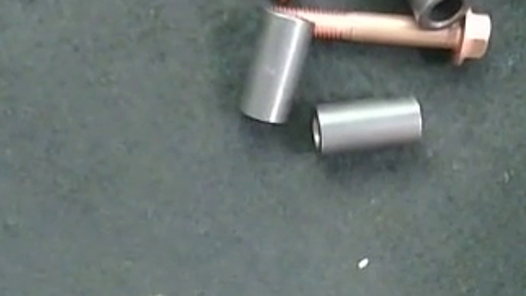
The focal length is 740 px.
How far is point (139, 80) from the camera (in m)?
0.244
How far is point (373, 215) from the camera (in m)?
0.249
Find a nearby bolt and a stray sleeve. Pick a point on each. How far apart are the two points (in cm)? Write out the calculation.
Nearby bolt: at (374, 26), depth ≈ 24.4 cm
Stray sleeve: at (365, 126), depth ≈ 24.3 cm
Difference in the image plane ≈ 3.3 cm
Depth difference = 24.4 − 24.3 = 0.1 cm
Distance = √(difference in the image plane² + depth difference²) = √(3.3² + 0.1²) = 3.3 cm
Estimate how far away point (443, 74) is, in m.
0.250
